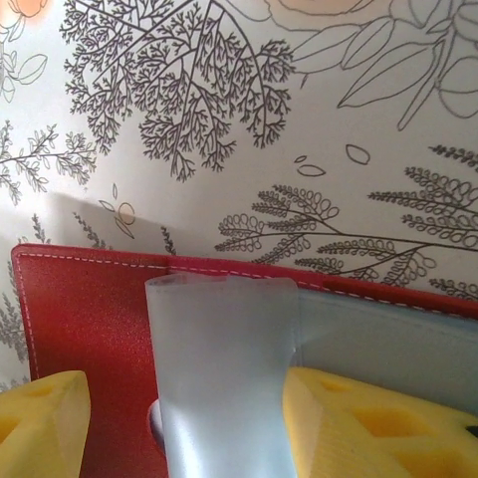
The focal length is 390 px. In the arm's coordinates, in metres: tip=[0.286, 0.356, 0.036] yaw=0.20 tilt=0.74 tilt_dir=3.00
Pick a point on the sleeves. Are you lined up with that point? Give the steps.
Sleeves: pixel (224, 368)
Going straight down, the gripper lands at: (205, 373)
Error right in the image ≈ 0.003 m
Error up in the image ≈ 0.001 m
Image right, in the arm's axes = (cos(yaw), sin(yaw)) = (cos(0.20), sin(0.20)) = (0.980, 0.199)
Image up, in the arm's axes = (-sin(yaw), cos(yaw)) = (-0.199, 0.980)
Move = error right * image right + error up * image up = 0.003 * (0.980, 0.199) + 0.001 * (-0.199, 0.980) = (0.003, 0.002) m
Target = tip + move = (0.286, 0.356) + (0.003, 0.002) = (0.289, 0.358) m
Length of the move = sqrt(0.003^2 + 0.002^2) = 0.004 m
Lined up (within 0.02 m)? 0.004 < 0.02, so yes
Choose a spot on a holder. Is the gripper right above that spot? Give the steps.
Holder: pixel (85, 319)
Going straight down, the gripper lands at: (205, 373)
Error right in the image ≈ -0.054 m
Error up in the image ≈ 0.000 m
Image right, in the arm's axes = (cos(yaw), sin(yaw)) = (cos(0.20), sin(0.20)) = (0.980, 0.199)
Image up, in the arm's axes = (-sin(yaw), cos(yaw)) = (-0.199, 0.980)
Move = error right * image right + error up * image up = -0.054 * (0.980, 0.199) + 0.000 * (-0.199, 0.980) = (-0.053, -0.011) m
Target = tip + move = (0.286, 0.356) + (-0.053, -0.011) = (0.233, 0.345) m
Length of the move = sqrt((-0.053)^2 + (-0.011)^2) = 0.054 m
Lined up (within 0.02 m)? 0.054 >= 0.02, so no
